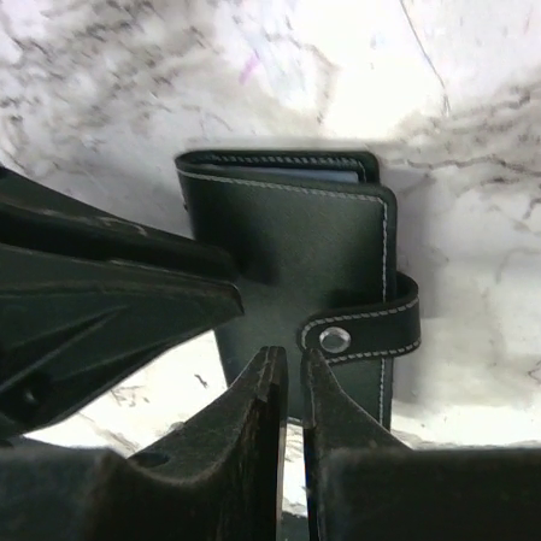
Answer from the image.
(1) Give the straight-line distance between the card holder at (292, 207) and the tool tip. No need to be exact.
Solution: 5 centimetres.
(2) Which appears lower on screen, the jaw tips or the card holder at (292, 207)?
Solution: The jaw tips.
